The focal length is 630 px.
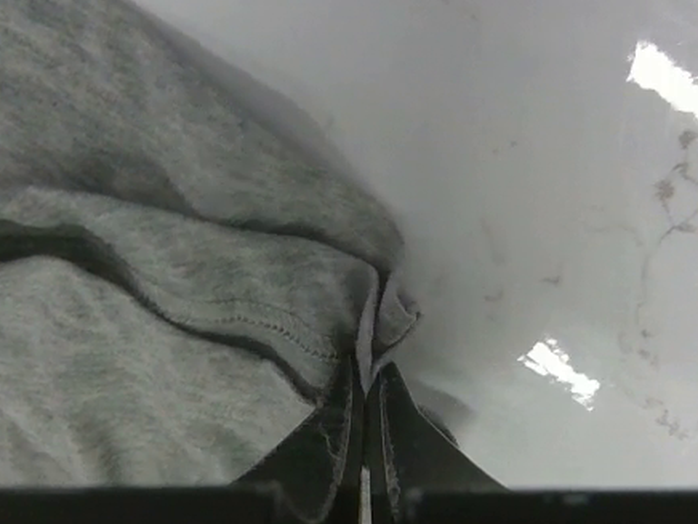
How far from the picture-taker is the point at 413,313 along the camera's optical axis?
142mm

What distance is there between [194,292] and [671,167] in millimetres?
105

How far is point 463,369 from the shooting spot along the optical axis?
146 millimetres

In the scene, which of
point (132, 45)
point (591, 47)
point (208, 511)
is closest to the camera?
point (208, 511)

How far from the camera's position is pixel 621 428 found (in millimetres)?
141

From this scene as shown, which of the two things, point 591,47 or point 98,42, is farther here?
point 98,42

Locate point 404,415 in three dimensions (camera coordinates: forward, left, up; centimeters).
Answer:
(10.4, -0.9, -2.6)

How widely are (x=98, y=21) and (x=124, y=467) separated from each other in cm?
12.3

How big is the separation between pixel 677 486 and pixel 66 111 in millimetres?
166

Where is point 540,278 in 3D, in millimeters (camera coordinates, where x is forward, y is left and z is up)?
(131, -41, -3)

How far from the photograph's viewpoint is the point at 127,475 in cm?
18.7

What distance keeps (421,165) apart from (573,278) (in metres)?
0.04

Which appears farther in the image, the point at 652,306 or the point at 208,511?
the point at 652,306

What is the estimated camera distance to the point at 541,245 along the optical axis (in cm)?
12.8

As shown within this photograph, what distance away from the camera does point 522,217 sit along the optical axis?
0.13m

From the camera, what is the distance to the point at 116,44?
0.13 m

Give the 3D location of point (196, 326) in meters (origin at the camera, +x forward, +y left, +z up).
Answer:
(0.154, 0.037, -0.016)

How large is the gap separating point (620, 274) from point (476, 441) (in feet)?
0.18

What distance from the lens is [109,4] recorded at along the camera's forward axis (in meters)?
0.13

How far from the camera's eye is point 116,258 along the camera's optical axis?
153 mm

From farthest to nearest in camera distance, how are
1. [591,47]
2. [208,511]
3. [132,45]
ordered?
[132,45], [591,47], [208,511]
